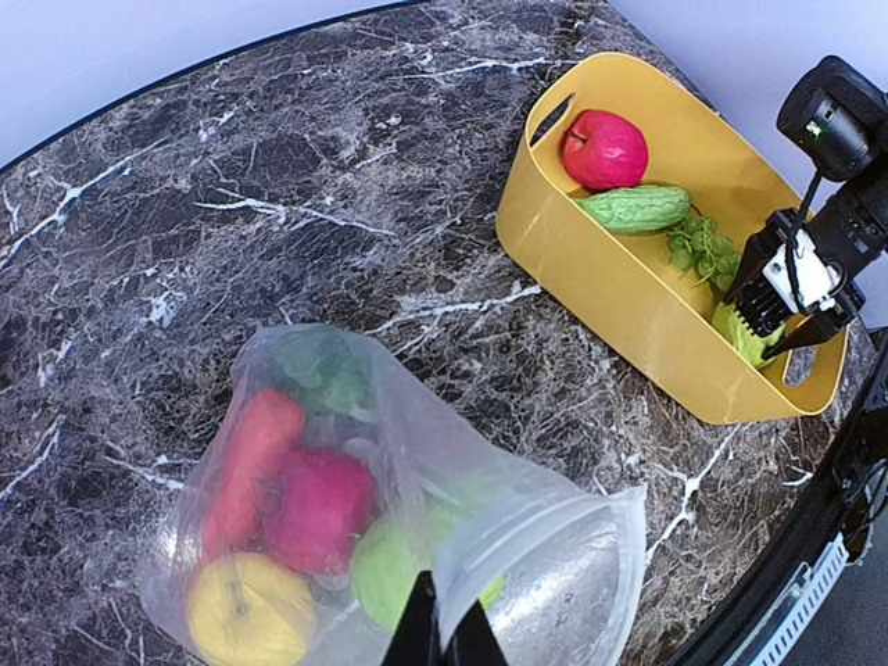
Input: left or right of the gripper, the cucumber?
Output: right
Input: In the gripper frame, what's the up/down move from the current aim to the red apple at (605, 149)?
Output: 83 millimetres up
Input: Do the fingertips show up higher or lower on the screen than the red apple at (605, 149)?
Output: lower
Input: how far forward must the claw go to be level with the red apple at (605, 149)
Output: approximately 341 millimetres
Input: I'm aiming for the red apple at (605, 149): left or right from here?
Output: right
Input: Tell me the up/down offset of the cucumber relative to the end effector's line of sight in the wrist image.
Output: 34 millimetres up
